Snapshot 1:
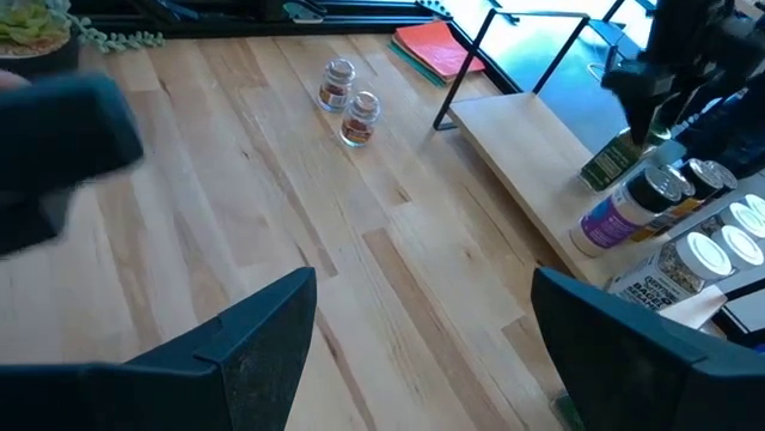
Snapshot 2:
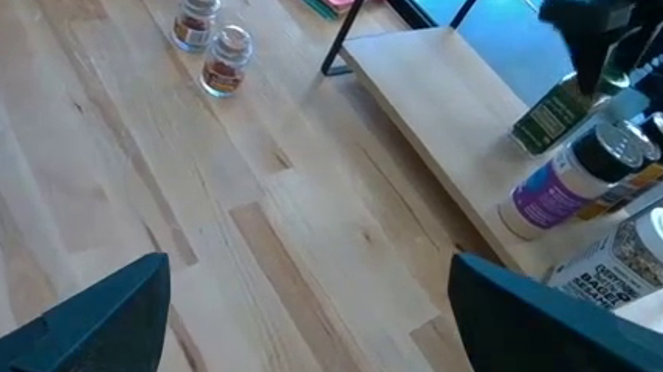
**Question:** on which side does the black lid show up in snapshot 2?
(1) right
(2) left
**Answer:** 1

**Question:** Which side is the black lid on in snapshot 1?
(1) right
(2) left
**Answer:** 1

